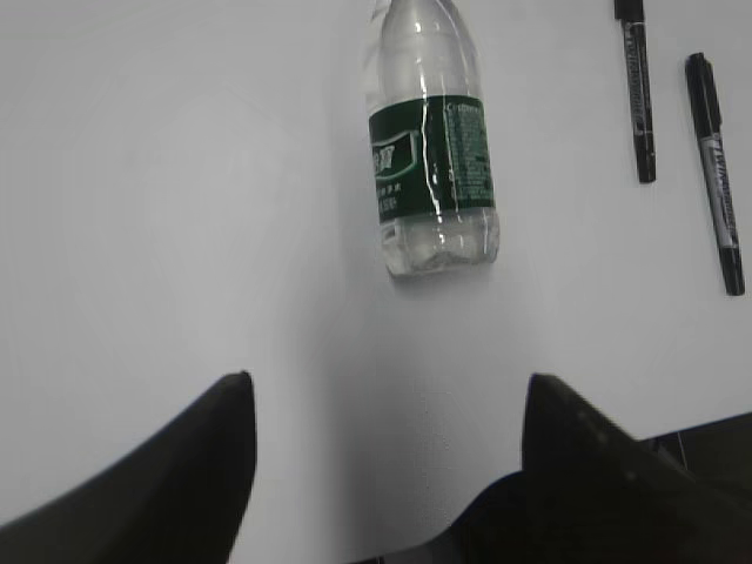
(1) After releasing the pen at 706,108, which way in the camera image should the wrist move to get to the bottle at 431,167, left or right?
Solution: Left
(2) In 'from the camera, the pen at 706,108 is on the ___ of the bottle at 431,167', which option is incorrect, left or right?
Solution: Left
